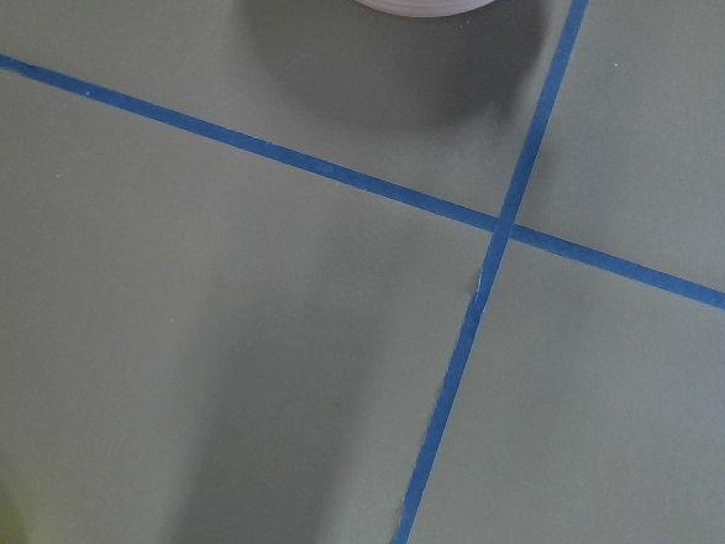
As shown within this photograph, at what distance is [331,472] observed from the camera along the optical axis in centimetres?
35.1

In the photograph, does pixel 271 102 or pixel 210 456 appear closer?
pixel 210 456

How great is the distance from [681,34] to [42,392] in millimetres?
476

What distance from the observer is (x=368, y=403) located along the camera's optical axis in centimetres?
35.6

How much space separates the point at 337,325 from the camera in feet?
1.188

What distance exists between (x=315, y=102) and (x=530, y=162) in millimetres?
146

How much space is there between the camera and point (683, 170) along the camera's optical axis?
0.369 metres

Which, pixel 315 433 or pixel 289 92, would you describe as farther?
pixel 289 92

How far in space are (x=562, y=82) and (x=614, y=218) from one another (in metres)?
0.095

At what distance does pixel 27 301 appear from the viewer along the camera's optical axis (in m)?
0.368

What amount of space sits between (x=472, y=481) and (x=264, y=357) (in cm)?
14.9

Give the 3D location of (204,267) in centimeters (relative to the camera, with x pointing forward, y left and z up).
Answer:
(36.8, 10.2, 0.3)

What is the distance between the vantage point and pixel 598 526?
344 millimetres

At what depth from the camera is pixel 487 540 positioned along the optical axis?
345mm

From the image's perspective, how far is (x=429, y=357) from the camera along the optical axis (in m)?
0.358

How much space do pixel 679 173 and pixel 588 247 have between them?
77 millimetres

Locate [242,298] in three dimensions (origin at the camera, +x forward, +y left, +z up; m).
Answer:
(0.365, 0.077, -0.017)

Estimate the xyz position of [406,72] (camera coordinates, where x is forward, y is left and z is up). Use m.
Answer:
(0.381, -0.029, 0.132)

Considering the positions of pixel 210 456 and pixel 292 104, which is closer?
pixel 210 456

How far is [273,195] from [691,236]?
0.267m

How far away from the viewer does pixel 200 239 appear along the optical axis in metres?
0.371
